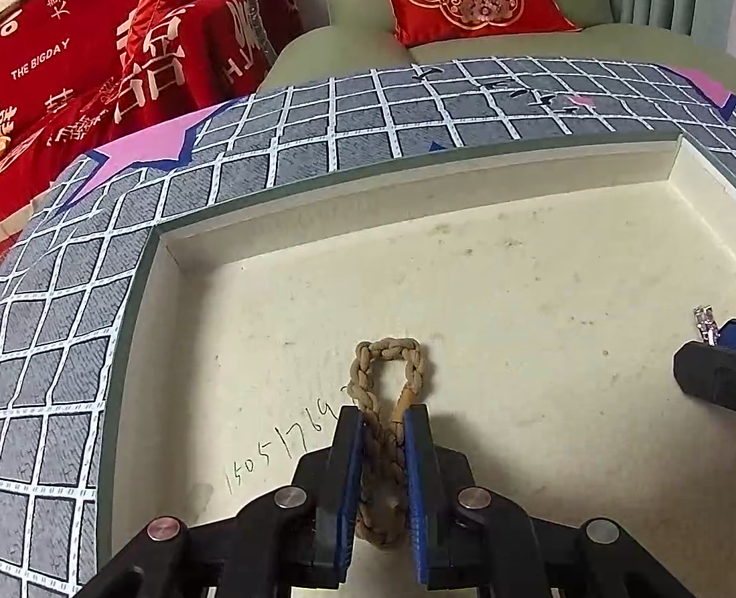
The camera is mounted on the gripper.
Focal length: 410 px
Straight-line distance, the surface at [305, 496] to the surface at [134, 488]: 0.076 m.
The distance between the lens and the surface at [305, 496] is 0.074 m.
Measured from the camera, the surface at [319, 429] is 0.134 m away.
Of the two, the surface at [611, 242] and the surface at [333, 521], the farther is the surface at [611, 242].
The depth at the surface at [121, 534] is 0.093 m.
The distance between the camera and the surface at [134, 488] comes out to 0.109 m.
